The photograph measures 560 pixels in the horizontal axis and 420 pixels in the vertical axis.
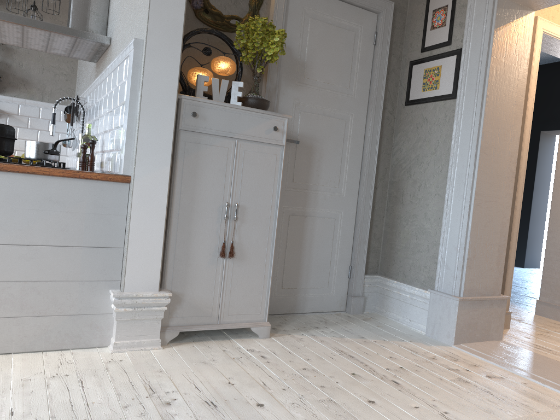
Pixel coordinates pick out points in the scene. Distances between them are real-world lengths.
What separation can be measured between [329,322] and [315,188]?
0.92 m

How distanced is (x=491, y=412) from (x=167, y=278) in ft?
5.42

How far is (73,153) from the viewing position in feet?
15.1

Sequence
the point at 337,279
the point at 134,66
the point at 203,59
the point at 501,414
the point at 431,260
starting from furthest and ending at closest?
the point at 337,279, the point at 431,260, the point at 203,59, the point at 134,66, the point at 501,414

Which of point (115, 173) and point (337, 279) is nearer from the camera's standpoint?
point (115, 173)

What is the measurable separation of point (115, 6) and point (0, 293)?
201cm

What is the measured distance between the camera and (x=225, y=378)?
2159 mm

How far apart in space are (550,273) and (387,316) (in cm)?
164

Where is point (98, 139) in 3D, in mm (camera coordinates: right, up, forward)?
(-1323, 462, 3160)

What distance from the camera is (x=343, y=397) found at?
209 cm

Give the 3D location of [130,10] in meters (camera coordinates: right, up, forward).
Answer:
(-0.94, 1.11, 2.69)

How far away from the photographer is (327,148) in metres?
3.39

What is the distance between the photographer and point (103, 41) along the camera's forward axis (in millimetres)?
3243

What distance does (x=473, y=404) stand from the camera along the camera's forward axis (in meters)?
2.17

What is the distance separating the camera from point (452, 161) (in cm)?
316

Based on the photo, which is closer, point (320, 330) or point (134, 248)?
point (134, 248)

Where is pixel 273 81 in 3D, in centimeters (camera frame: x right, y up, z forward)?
(-18, 82, 310)

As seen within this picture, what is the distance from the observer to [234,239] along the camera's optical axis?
267 centimetres

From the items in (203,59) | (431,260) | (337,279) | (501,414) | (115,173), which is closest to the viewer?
(501,414)

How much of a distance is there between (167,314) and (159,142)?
89 centimetres

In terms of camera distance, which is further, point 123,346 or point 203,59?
point 203,59

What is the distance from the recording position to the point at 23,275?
7.15 feet

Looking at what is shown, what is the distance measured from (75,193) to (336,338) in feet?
5.47
